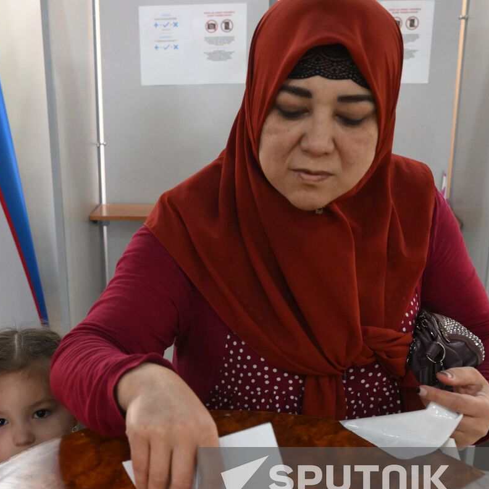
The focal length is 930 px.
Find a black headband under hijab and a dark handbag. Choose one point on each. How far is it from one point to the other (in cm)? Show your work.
Black headband under hijab: pixel (328, 65), depth: about 112.5 cm
Dark handbag: pixel (441, 347), depth: about 122.4 cm
Gap across the image: about 38.6 cm
Depth gap = 122.4 - 112.5 = 9.9 cm
Straight-line distance = sqrt(gap across the image^2 + depth gap^2) = sqrt(38.6^2 + 9.9^2) = 39.8 cm
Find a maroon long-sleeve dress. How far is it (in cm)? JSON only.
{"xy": [237, 367], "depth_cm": 125.3}
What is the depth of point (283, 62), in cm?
113.8
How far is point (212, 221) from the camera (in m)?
1.267
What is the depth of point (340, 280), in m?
1.225
